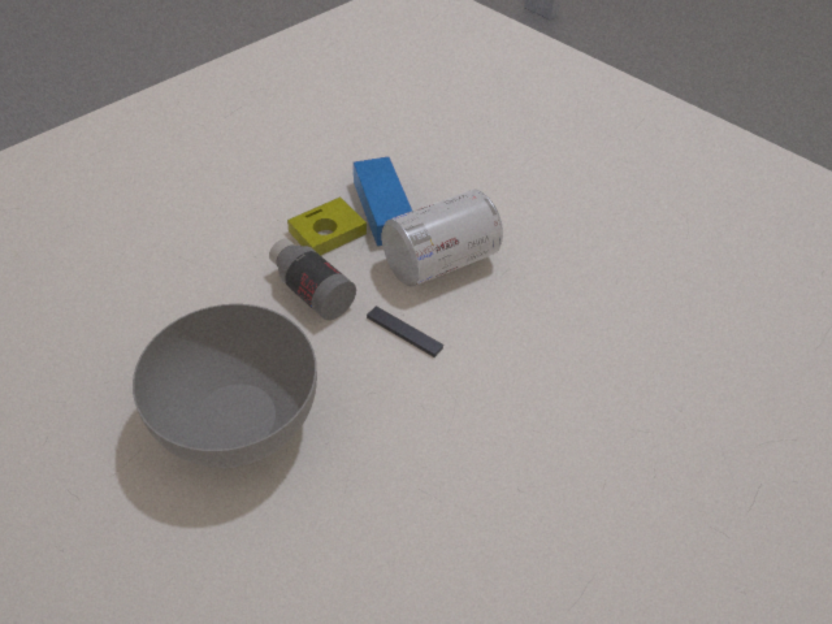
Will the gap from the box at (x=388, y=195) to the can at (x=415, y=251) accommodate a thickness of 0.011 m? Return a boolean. False
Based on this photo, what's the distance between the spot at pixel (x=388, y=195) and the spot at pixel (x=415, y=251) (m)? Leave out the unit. 0.129
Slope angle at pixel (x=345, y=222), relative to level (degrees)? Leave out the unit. 1
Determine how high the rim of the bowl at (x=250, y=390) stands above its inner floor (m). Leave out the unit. 0.069
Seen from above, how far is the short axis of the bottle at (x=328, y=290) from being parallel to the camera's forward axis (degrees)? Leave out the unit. 46
